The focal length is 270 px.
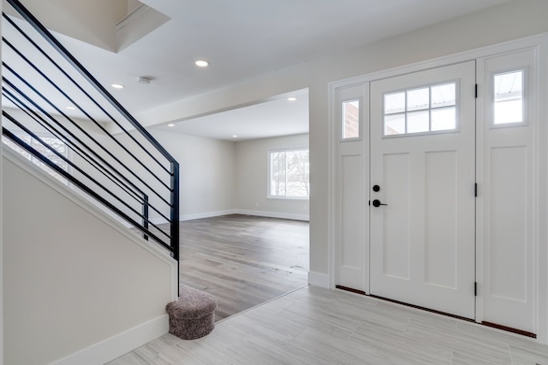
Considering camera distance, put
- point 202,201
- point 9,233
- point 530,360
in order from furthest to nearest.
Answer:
point 202,201, point 530,360, point 9,233

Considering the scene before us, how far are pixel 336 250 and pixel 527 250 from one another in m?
1.54

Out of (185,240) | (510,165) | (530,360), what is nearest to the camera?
(530,360)

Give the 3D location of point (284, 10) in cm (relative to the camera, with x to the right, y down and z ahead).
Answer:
(8, -138, 214)

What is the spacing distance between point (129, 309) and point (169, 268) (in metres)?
0.37

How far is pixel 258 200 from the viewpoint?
29.2 feet

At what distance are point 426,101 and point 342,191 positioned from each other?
116 centimetres

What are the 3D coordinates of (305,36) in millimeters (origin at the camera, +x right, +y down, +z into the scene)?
(303, -1382, 2540)

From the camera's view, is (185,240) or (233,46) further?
(185,240)

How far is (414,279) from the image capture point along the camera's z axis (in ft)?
8.18

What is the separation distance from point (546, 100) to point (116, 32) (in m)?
3.83

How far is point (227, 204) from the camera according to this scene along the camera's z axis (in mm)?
9252

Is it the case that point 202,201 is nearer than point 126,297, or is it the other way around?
point 126,297

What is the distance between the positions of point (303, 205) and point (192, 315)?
6.11 meters

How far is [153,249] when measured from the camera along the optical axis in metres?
2.02

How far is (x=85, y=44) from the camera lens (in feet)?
8.81

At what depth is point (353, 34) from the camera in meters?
2.50

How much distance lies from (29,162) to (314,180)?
2424 millimetres

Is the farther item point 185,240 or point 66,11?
point 185,240

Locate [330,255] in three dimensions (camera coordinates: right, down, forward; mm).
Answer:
(614, 791, 2937)

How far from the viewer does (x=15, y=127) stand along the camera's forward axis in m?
5.16

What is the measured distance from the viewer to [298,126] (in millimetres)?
6798

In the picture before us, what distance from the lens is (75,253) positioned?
5.33 ft
